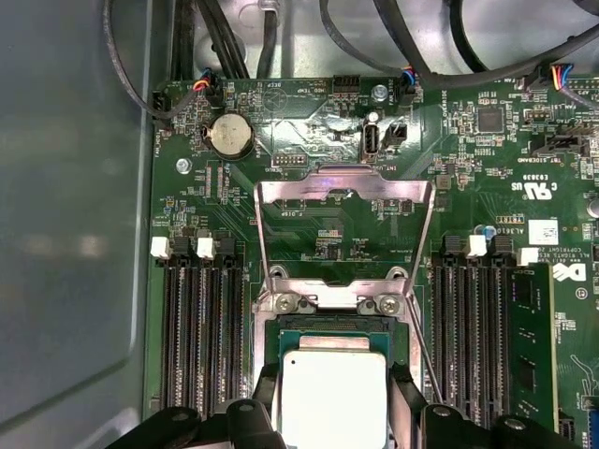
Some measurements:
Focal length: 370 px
(1) Which of the image's two halves, right or left, should you print if you want the part of the green board at x=471, y=136 in the print?
Solution: Right
(2) After a vertical flip (top swapped with bottom), which half of the image would the chip at x=489, y=116 be in, left or right?
Solution: Right
